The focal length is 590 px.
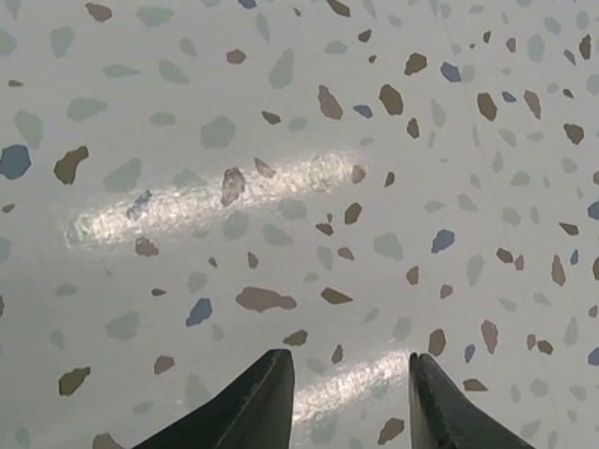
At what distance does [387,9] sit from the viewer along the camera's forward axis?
35.6cm

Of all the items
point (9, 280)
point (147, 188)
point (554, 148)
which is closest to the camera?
point (9, 280)

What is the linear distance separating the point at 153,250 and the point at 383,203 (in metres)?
0.127

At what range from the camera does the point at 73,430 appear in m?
0.267

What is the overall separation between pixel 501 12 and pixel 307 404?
11.12 inches

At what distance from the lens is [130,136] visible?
0.294 m

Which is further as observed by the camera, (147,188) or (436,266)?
(436,266)

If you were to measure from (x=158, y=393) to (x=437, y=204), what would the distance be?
18.7cm

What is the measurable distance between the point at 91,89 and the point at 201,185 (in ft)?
0.213

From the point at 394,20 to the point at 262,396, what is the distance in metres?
0.299

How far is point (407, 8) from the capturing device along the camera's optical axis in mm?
361

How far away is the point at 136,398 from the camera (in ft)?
0.909

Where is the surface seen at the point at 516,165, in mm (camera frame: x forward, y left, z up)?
(375, -142, 39)

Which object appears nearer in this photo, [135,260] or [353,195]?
[135,260]

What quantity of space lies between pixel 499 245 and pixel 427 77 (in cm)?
11.4

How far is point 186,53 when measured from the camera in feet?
1.015

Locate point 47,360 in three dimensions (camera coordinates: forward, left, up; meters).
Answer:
(0.268, 0.108, -0.059)

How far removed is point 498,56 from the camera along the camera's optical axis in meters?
0.382

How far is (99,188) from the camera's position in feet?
0.938

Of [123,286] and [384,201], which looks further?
[384,201]

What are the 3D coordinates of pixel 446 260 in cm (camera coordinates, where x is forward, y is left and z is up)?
(34.6, -8.9, -2.2)

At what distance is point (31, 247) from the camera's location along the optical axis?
0.273m

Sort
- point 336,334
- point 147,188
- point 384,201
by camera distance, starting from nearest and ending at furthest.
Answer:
point 147,188 < point 336,334 < point 384,201
